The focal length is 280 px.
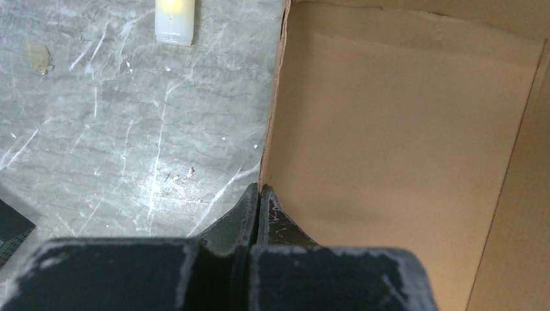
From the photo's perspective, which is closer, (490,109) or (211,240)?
(211,240)

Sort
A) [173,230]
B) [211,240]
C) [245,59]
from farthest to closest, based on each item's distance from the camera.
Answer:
[173,230]
[245,59]
[211,240]

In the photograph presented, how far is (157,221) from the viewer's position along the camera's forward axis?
20.7 cm

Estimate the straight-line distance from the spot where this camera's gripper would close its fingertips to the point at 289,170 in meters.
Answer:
0.048

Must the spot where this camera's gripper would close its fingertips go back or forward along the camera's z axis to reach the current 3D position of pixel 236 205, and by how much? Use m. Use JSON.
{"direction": "back", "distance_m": 0.039}

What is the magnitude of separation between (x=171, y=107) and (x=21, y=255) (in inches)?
6.41

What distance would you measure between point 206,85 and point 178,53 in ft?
0.090

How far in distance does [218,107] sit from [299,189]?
0.262ft

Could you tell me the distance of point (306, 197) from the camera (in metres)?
0.197

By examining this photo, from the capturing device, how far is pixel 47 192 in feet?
0.660

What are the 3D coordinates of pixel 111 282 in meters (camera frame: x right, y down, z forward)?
(-0.018, 0.014, 0.031)

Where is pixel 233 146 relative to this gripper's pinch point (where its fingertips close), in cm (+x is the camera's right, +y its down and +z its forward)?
(-2.3, -2.5, 4.9)

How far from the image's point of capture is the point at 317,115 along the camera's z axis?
0.188 meters

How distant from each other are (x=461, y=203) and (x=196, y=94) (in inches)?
8.03

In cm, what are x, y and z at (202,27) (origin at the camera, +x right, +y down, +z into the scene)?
(-4.7, -8.6, 18.4)

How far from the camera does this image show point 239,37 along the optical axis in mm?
185

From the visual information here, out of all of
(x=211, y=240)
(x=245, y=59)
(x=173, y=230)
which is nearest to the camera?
(x=211, y=240)

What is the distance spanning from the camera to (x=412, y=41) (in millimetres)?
182

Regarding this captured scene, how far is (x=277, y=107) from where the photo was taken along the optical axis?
0.186 m

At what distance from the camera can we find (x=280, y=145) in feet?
0.625

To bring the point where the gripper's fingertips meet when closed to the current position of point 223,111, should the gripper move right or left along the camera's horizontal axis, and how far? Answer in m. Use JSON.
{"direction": "left", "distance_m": 0.029}

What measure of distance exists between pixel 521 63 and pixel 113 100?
278mm

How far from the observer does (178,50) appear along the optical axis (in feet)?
0.610

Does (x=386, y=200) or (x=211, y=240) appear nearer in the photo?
(x=211, y=240)

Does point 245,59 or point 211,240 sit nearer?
point 211,240

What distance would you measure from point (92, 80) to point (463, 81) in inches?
9.89

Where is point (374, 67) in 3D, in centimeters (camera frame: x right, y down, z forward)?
(6.6, -5.9, 18.4)
